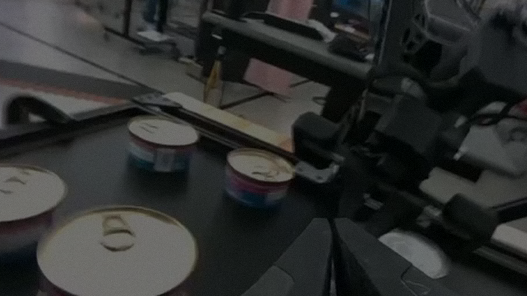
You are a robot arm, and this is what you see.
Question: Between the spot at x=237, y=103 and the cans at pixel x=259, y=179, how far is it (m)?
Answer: 3.24

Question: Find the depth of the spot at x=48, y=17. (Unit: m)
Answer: 4.43

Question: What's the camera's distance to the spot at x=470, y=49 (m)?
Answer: 0.27

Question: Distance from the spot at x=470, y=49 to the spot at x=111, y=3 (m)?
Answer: 5.50

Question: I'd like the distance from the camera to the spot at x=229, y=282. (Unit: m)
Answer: 0.34

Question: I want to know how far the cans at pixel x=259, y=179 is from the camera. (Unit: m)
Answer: 0.45

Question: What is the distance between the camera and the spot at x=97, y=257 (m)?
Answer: 0.22

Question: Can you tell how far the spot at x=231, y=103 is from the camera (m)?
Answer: 3.60

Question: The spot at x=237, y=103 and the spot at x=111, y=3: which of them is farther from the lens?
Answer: spot at x=111, y=3

